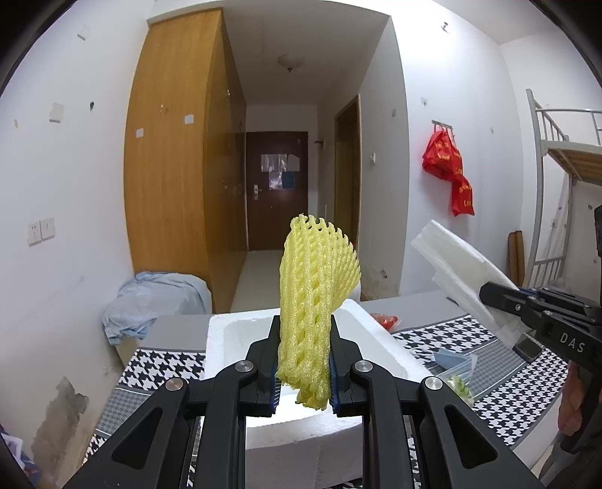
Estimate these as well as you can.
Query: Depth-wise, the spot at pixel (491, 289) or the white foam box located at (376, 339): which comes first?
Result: spot at pixel (491, 289)
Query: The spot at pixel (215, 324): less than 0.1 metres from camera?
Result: no
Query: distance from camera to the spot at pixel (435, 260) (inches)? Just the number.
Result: 7.2
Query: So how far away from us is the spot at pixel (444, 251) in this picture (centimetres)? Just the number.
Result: 17.5
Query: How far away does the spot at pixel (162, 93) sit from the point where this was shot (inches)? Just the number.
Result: 38.6
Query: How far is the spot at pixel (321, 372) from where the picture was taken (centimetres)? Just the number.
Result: 8.4
